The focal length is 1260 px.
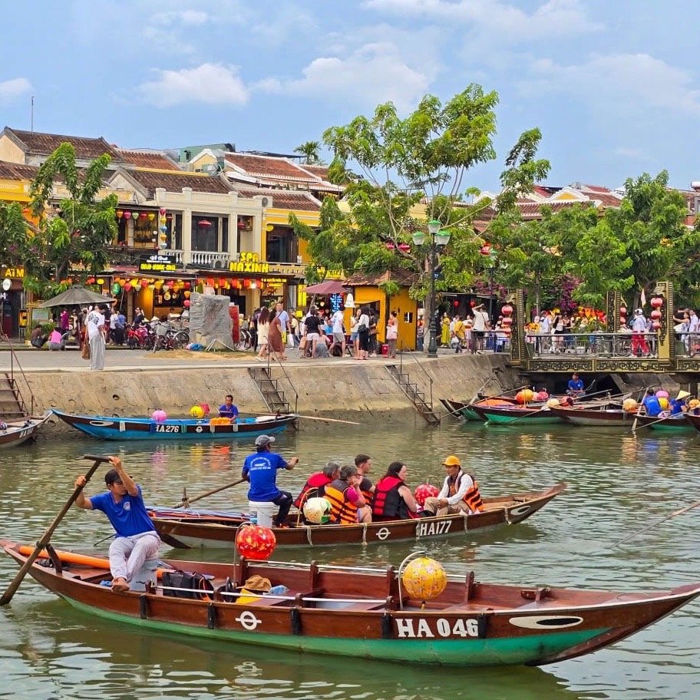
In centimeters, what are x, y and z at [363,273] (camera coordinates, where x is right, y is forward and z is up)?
(45, 4188, 255)

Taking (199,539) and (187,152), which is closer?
(199,539)

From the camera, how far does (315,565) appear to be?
41.1 ft

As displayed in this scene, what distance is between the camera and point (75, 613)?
13.3 metres

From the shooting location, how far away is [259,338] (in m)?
34.8

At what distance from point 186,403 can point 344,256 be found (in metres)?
12.9

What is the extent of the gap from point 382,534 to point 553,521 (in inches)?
150

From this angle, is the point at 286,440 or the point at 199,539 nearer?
the point at 199,539

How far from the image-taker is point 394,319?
36719mm

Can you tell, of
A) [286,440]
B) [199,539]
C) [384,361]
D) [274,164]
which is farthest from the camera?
[274,164]

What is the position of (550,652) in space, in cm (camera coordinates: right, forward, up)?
(176, 1100, -265)

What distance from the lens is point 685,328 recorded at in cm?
3828

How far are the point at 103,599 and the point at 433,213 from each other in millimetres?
28606

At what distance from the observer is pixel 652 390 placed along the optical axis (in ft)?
125

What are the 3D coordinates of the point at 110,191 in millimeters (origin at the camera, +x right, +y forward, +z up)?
(-9197, 48312, 6097)

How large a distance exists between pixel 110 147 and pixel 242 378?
2554 cm

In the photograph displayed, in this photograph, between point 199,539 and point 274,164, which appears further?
point 274,164

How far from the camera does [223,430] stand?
89.9ft

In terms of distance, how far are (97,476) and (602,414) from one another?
14.9 m

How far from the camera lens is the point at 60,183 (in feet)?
155

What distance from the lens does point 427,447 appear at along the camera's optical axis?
92.6 feet

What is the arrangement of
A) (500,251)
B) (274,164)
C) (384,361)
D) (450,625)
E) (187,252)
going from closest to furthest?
(450,625) → (384,361) → (500,251) → (187,252) → (274,164)

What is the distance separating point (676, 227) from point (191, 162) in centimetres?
2542
